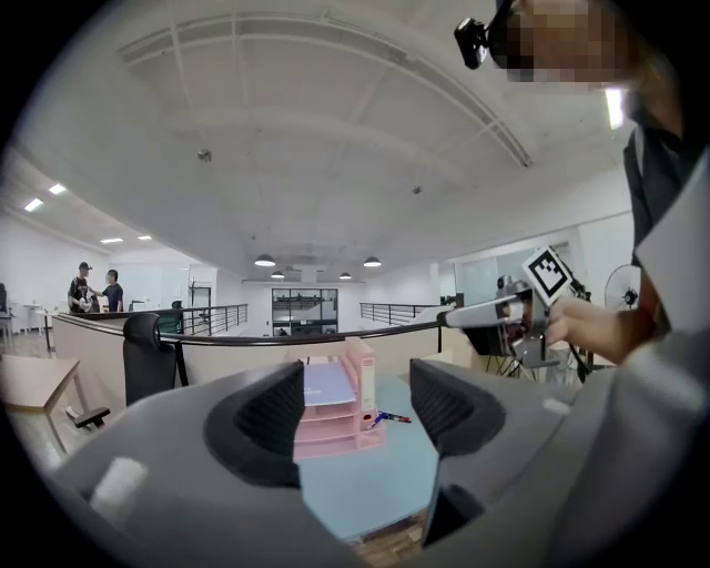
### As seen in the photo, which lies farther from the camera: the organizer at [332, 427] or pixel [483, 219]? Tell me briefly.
pixel [483, 219]

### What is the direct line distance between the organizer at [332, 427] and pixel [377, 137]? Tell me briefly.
Around 3.18 metres, point to point.

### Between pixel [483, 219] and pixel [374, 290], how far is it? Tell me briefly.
4.86 metres or so.

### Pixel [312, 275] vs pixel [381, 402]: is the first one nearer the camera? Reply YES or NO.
NO

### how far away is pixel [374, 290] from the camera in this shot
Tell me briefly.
Roughly 7.02 metres.

